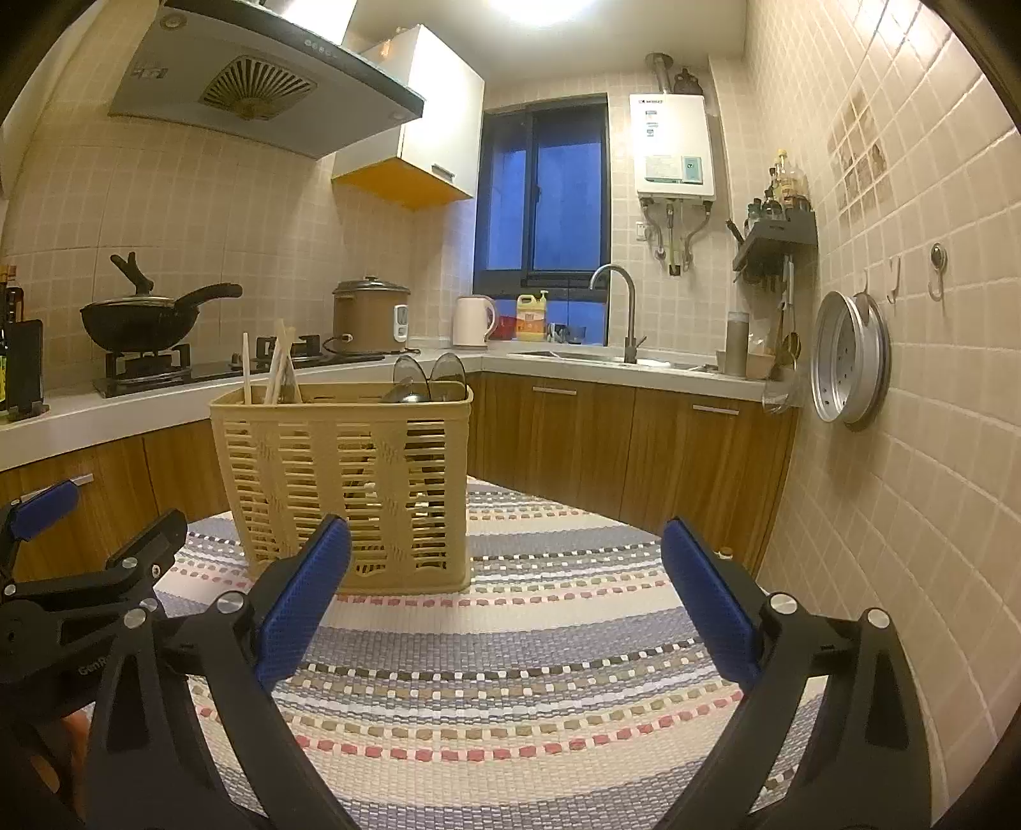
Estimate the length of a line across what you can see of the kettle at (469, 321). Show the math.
True size ~ 19.6 cm
Edge pixels: (453, 321), (497, 321)
Size in pixels = 497 - 453 = 44 px
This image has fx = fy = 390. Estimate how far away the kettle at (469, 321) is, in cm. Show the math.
Distance = focal length * true size / size in pixels = 390 * 19.6 / 44 = 173.7 cm
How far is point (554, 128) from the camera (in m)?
1.662
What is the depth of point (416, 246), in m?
1.731
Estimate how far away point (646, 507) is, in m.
1.164
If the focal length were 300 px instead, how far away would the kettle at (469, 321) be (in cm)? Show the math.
Distance = focal length * true size / size in pixels = 300 * 19.6 / 44 = 133.6 cm
